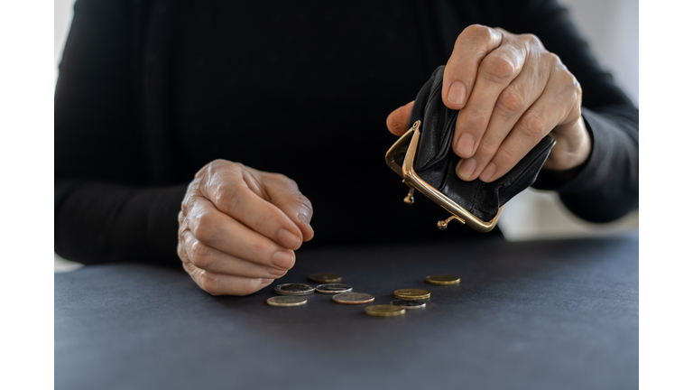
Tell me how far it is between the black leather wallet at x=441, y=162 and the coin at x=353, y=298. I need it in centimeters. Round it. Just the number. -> 10
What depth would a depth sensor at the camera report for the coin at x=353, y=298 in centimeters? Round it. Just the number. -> 30
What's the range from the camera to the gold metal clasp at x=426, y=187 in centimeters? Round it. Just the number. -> 31
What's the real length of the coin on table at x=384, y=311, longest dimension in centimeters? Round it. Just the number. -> 2
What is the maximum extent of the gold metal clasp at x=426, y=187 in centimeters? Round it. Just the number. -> 8
